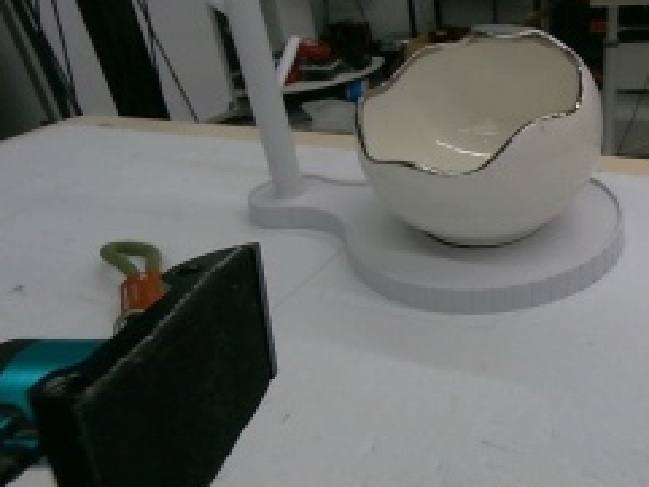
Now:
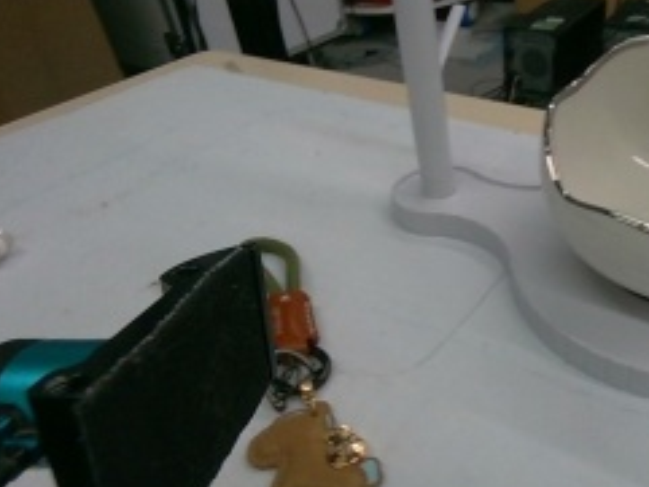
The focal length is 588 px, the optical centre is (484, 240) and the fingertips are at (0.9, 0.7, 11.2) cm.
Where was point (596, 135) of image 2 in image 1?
[410, 126]
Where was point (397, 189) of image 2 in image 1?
[253, 196]
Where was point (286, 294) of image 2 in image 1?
[144, 274]
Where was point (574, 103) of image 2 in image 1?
[385, 100]
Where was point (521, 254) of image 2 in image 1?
[354, 226]
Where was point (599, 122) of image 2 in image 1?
[410, 115]
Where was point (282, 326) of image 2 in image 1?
[138, 296]
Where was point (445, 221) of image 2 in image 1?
[294, 214]
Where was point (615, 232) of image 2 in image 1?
[409, 183]
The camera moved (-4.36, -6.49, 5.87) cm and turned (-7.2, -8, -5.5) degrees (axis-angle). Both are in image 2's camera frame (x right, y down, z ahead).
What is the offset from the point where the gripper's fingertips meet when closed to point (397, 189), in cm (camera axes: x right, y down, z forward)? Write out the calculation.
Same point in image 1: (253, 196)
Lens distortion: small
With the camera's turn undone = (253, 196) rotated by (7.2, 8, 5.5) degrees = (348, 106)
Shift in y = 106 - 189 = -83 px
Pixels from centre = 106 - 240 = -134 px
Depth = (focal length * move down - pixels from centre * move ahead) / shift = (588 * (-6.49) - (-134) * 5.87) / (-83) = (-3816.12 - (-786.58)) / (-83) = -3029.54 / (-83) = 36.5 cm
Right of the camera = (x - centre x) * depth / focal length = (397 - 484) * 36.5 / 588 = -5.4 cm
Down from the camera = (y - centre y) * depth / focal length = (189 - 240) * 36.5 / 588 = -3.2 cm
Offset = (right, down, depth) - fingertips = (-5.4, -3.2, 36.5) - (0.9, 0.7, 11.2) = (-6.3, -3.9, 25.3) cm
Between the fingers? no
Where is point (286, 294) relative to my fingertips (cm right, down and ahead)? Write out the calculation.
Same point in image 1: (144, 274)
Lens distortion: small
With the camera's turn undone = (144, 274) rotated by (7.2, 8, 5.5) degrees = (247, 173)
Shift in y = 173 - 294 = -121 px
Pixels from centre = 173 - 240 = -67 px
Depth = (focal length * move down - pixels from centre * move ahead) / shift = (588 * (-6.49) - (-67) * 5.87) / (-121) = (-3816.12 - (-393.29)) / (-121) = -3422.83 / (-121) = 28.3 cm
Right of the camera = (x - centre x) * depth / focal length = (286 - 484) * 28.3 / 588 = -9.5 cm
Down from the camera = (y - centre y) * depth / focal length = (294 - 240) * 28.3 / 588 = 2.6 cm
Offset = (right, down, depth) - fingertips = (-9.5, 2.6, 28.3) - (0.9, 0.7, 11.2) = (-10.4, 1.9, 17.1) cm
Between the fingers? no
